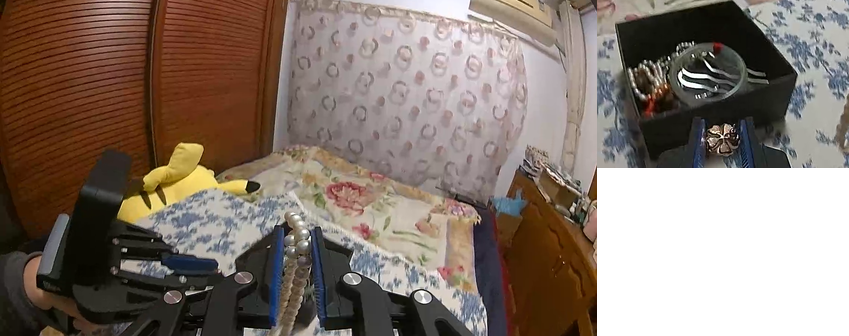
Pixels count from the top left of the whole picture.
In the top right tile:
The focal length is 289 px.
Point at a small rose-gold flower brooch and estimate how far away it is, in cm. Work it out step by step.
Position in the image: (720, 140)
Endpoints: (722, 125), (722, 156)
Apparent size = 156 - 125 = 31 px
Actual size ~ 1.5 cm
Depth = focal length * actual size / apparent size = 289 * 1.5 / 31 = 14.0 cm
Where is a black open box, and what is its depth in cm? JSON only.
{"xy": [714, 110], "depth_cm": 20.6}
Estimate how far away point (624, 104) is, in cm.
26.5
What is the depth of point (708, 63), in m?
0.292
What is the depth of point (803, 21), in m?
0.390
